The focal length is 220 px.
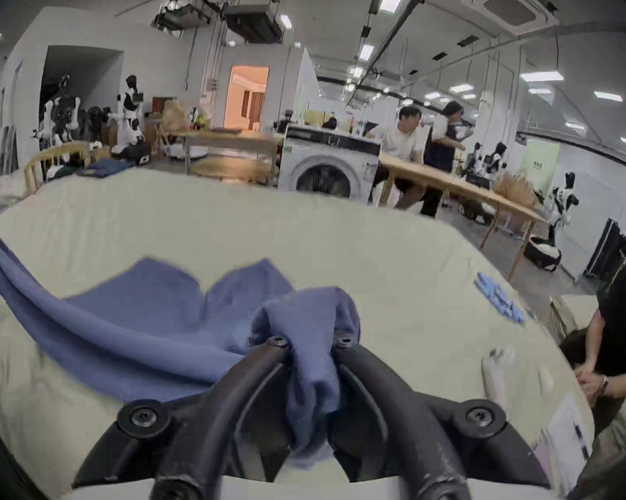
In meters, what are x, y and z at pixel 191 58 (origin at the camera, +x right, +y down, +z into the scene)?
(-3.198, -4.886, 3.730)

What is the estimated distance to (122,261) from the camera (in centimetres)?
35.3

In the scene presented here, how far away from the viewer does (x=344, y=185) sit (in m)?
1.34

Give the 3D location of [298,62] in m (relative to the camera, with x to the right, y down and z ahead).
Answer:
(-0.379, -4.941, 4.473)

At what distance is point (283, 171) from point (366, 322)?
1153mm

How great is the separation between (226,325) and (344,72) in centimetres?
844.1

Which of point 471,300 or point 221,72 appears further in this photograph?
point 221,72

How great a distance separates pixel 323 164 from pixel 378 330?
1123 millimetres

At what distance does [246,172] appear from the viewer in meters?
1.59

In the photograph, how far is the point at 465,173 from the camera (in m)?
4.10

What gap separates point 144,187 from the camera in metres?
0.70

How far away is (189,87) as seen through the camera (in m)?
4.15

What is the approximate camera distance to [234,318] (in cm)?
30.3

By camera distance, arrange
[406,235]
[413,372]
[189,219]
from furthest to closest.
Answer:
[406,235]
[189,219]
[413,372]

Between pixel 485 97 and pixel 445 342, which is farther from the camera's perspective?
pixel 485 97

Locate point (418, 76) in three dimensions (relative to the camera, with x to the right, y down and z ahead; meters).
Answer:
(3.866, -6.148, 5.768)

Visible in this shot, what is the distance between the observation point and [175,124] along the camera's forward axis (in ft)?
3.97

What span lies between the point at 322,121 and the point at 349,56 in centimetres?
270.6

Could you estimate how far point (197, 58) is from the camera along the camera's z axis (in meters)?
3.76

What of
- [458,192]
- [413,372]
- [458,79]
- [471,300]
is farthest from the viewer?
[458,79]

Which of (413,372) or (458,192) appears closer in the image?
(413,372)

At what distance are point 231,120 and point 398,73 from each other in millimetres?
6032

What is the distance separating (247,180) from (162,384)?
1.60 metres
